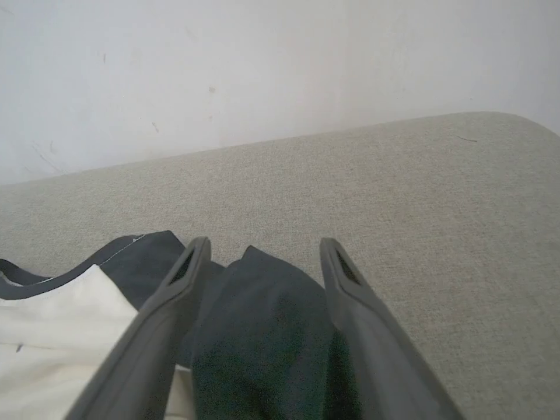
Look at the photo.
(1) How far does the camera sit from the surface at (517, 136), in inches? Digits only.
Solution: 13.4
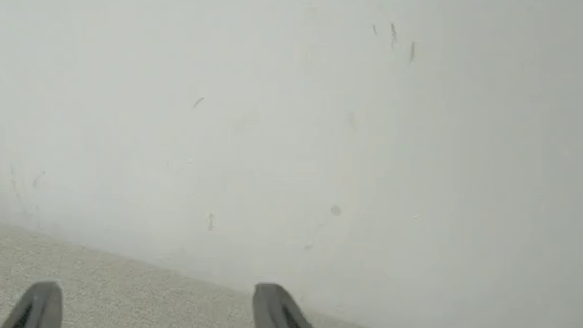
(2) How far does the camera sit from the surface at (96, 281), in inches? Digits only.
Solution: 15.2
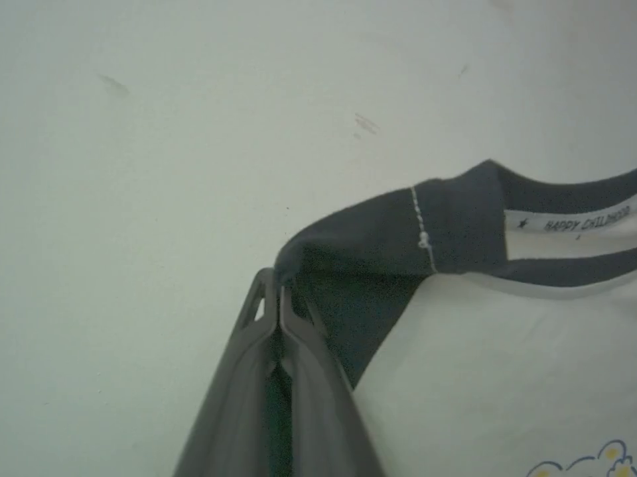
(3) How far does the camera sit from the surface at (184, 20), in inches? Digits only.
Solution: 5.7
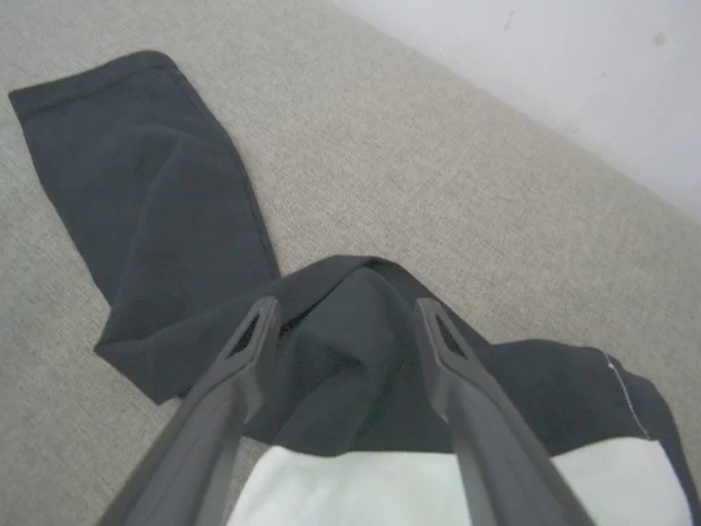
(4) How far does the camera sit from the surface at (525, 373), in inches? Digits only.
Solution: 6.3
